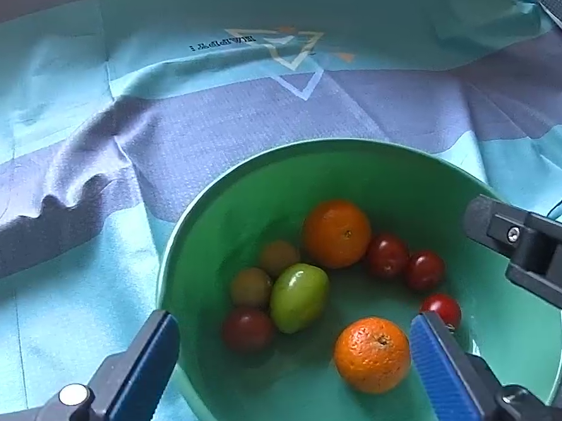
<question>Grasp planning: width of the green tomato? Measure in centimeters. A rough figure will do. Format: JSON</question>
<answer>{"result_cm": 3}</answer>
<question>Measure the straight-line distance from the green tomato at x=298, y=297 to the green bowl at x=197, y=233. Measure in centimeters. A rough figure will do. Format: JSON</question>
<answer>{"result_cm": 7}</answer>
